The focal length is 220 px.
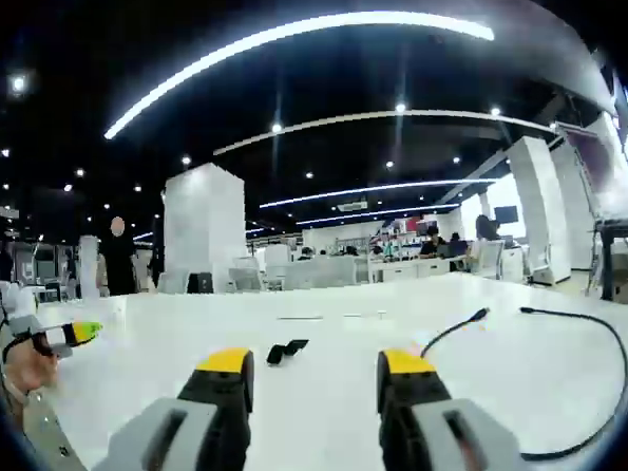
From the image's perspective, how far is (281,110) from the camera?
2581 mm

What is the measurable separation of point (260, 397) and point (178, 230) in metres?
3.139

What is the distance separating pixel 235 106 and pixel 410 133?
2.648 m

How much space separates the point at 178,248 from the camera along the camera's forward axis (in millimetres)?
2699

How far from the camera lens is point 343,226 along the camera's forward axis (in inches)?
240.13

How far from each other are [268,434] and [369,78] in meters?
2.919

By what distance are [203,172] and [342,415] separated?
11.245 feet

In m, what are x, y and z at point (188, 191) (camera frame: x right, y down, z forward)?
(-1.865, -0.671, 2.891)

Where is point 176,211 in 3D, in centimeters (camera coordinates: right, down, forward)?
(-202.6, -37.2, 282.8)

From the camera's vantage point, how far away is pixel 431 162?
3.860m

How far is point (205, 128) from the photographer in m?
2.632

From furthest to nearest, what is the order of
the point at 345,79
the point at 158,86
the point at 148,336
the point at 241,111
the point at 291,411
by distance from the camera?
the point at 241,111, the point at 345,79, the point at 158,86, the point at 148,336, the point at 291,411

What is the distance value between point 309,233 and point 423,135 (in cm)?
389.6

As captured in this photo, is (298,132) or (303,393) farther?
(298,132)

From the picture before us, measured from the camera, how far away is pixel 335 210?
19.352 ft

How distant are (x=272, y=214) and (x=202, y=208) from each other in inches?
119.62

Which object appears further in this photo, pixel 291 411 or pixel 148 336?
pixel 148 336

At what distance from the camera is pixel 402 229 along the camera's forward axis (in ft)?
18.507

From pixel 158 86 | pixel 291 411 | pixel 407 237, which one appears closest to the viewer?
pixel 291 411

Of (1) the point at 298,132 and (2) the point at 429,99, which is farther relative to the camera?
(1) the point at 298,132

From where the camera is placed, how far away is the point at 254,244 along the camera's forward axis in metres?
5.988

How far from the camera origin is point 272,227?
571.8 cm

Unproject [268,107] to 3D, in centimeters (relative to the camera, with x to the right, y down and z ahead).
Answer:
(-58.4, -167.5, 250.3)
